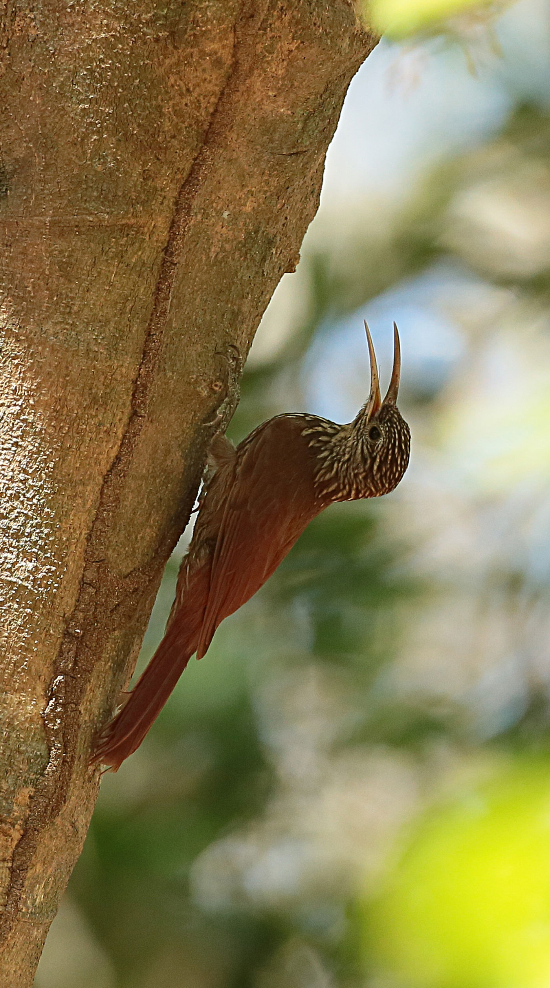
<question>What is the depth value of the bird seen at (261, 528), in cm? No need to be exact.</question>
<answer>58 cm</answer>
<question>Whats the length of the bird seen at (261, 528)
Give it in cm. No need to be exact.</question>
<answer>21 cm</answer>
